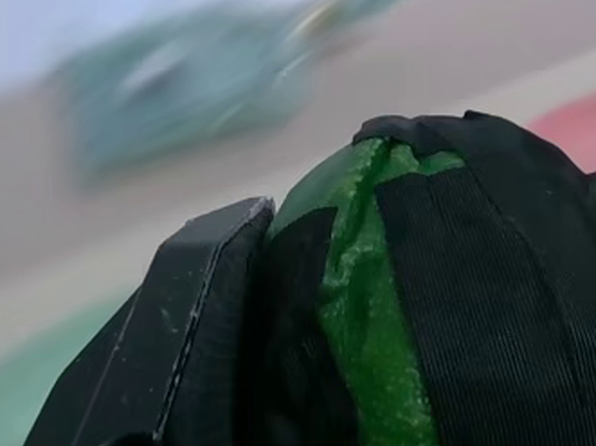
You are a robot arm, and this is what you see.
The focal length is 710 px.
(1) In this picture, how far from the camera is the surface at x=105, y=40?
Solution: 18.2 inches
(2) Quick check: how far is the surface at x=463, y=245 from the dark green-black ball at x=454, y=346?
Solution: 0.4 inches
(3) Please determine how far apart the surface at x=388, y=135 and the surface at x=249, y=272 are.
Solution: 0.9 inches
(4) So how far away from us is the dark green-black ball at x=454, y=346 in this picture?
Solution: 2.5 inches
(5) How far from the surface at x=548, y=389 is the surface at x=105, y=40?
Solution: 17.5 inches
